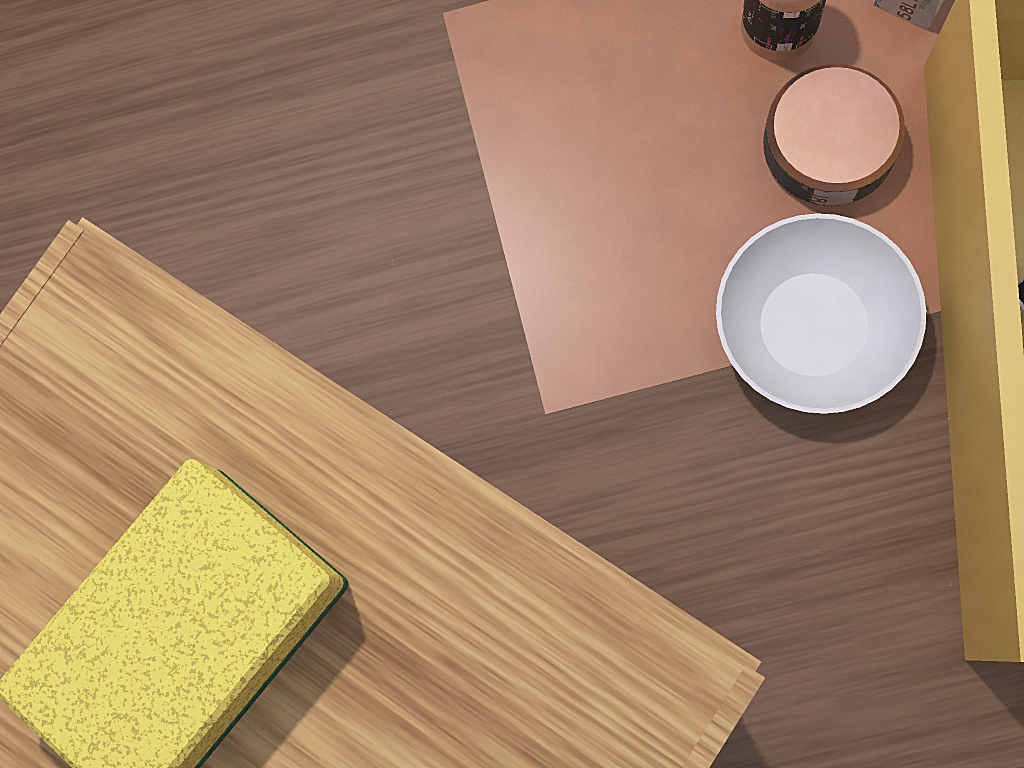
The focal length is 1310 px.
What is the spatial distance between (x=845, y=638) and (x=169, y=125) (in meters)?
0.561

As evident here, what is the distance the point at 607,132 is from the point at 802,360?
7.83 inches

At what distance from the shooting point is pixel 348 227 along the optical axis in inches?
34.42

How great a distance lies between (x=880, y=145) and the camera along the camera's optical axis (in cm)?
81.1

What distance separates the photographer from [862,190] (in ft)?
2.688

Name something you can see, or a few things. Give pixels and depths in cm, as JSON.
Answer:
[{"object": "can", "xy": [833, 134], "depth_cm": 81.6}]

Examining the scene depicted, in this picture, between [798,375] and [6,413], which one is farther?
[798,375]

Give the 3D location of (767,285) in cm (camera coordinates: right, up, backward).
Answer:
(16.2, 6.2, -82.9)

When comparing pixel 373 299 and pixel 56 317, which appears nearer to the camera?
pixel 56 317

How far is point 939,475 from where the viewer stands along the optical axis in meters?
0.803

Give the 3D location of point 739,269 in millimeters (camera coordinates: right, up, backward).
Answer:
(141, 71, -812)

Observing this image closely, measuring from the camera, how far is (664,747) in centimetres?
40.3

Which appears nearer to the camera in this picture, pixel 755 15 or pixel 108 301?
pixel 108 301

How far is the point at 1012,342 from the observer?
2.279 ft

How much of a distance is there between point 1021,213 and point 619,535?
1.068 ft

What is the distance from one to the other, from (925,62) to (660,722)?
594 millimetres

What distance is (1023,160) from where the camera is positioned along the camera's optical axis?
833mm

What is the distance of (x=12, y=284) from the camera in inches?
35.08
